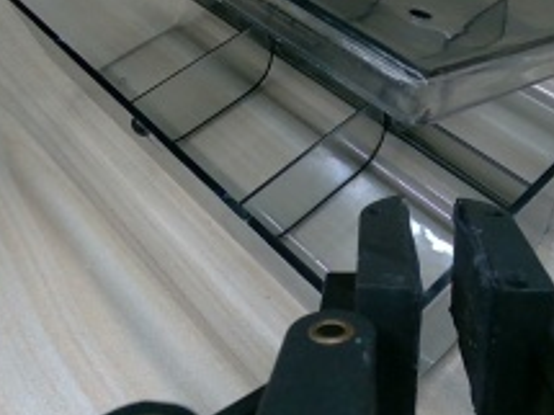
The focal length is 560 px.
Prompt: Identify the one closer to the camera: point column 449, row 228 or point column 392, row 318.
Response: point column 392, row 318

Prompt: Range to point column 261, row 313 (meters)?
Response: 0.16 m

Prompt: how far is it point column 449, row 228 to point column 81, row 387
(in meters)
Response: 0.11 m

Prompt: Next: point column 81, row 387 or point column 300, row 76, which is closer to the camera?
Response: point column 81, row 387

